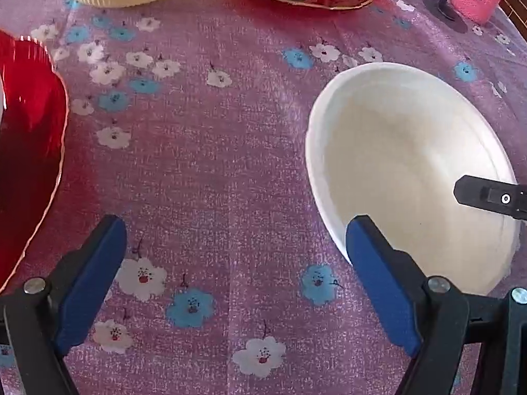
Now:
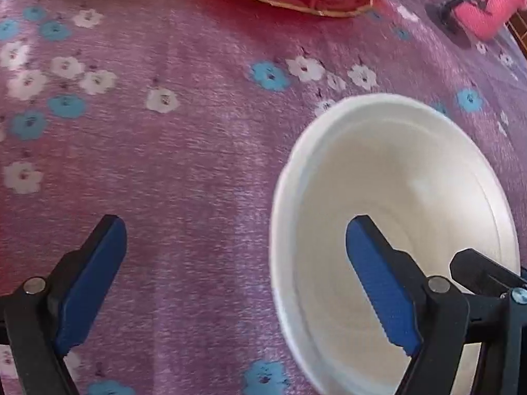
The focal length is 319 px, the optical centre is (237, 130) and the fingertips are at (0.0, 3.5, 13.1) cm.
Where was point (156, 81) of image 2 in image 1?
[212, 66]
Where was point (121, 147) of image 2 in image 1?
[192, 112]
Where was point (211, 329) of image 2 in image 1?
[274, 238]
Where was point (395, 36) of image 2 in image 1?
[396, 25]
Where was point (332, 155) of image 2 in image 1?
[346, 110]
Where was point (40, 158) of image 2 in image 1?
[127, 123]
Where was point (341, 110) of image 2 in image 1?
[347, 75]
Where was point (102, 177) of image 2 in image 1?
[181, 132]
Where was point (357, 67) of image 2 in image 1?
[366, 49]
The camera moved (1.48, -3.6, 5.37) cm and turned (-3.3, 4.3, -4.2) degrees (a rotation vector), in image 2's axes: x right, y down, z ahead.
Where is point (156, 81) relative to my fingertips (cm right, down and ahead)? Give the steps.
In image 1: (212, 66)
Lens distortion: small
With the camera's turn undone = (212, 66) rotated by (3.3, -4.3, 4.2) degrees = (193, 43)
Parallax in y = 43 - 81 = -38 px
Pixels from centre = 43 - 130 = -87 px
Depth = (focal length × move down - pixels from centre × move ahead) / parallax = (319 × (-3.6) - (-87) × 5.37) / (-38) = (-1148.4 - (-467.19)) / (-38) = -681.21 / (-38) = 17.9 cm
Right of the camera ≈ -4.7 cm
Down from the camera ≈ -2.9 cm
From the fingertips = (right, down, depth) - fingertips = (-4.7, -2.9, 17.9) - (0.0, 3.5, 13.1) = (-4.7, -6.4, 4.8) cm
Would the fingertips close on that exact spot? no
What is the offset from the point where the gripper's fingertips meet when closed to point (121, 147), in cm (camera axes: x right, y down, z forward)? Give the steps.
In image 1: (192, 112)
Lens distortion: small
With the camera's turn undone = (192, 112) rotated by (3.3, -4.3, 4.2) degrees = (169, 89)
Parallax in y = 89 - 147 = -58 px
Pixels from centre = 89 - 130 = -41 px
Depth = (focal length × move down - pixels from centre × move ahead) / parallax = (319 × (-3.6) - (-41) × 5.37) / (-58) = (-1148.4 - (-220.17)) / (-58) = -928.23 / (-58) = 16.0 cm
Right of the camera ≈ -6.1 cm
Down from the camera ≈ 0.9 cm
From the fingertips = (right, down, depth) - fingertips = (-6.1, 0.9, 16.0) - (0.0, 3.5, 13.1) = (-6.1, -2.6, 2.9) cm
Would the fingertips close on that exact spot? no
